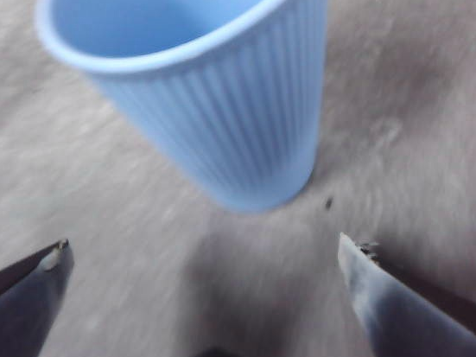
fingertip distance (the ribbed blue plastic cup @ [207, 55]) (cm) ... 7.2
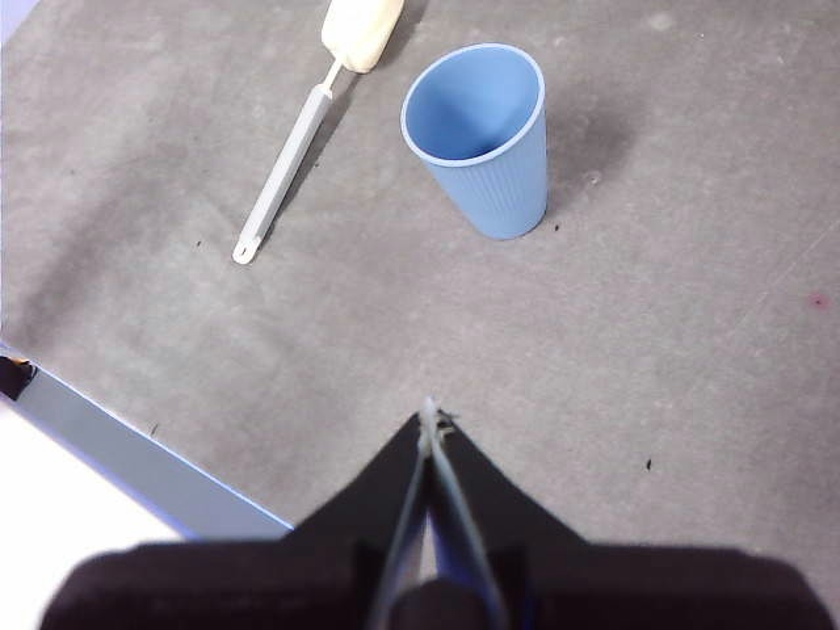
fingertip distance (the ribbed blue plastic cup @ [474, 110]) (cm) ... 29.5
